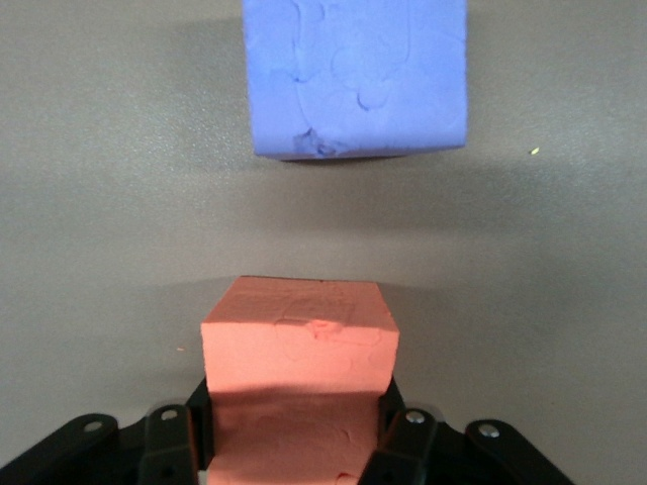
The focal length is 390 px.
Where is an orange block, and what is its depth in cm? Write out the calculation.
Location: (299, 351)
Endpoints: (207, 380), (389, 380)
Size in the image = 389 - 207 = 182 px
Actual size ~ 5.9 cm
Distance from the camera = focal length * actual size / size in the image = 390 * 5.9 / 182 = 12.6 cm
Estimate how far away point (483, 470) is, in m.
0.100
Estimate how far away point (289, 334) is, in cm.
12.3
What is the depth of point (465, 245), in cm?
17.7
